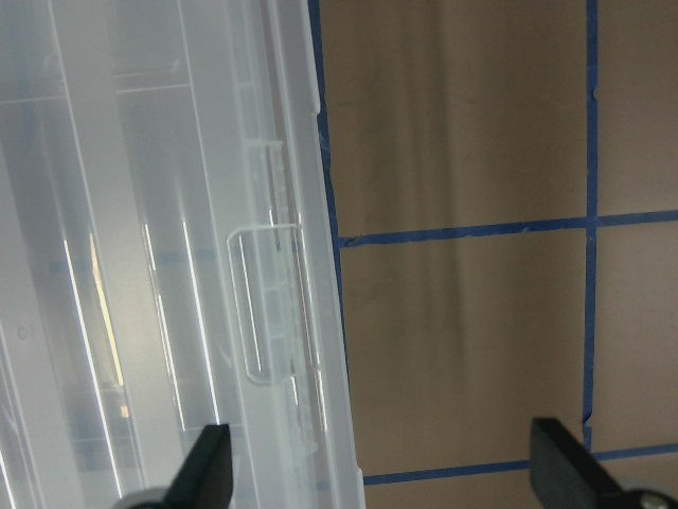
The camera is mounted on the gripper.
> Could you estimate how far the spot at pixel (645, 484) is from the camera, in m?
0.495 m
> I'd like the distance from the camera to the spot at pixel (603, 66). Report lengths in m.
0.424 m
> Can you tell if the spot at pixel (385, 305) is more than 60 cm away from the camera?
nope
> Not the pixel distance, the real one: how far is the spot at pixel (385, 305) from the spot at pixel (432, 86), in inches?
7.7 in
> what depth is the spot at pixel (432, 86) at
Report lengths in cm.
41.9 cm
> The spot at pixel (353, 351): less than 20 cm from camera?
nope
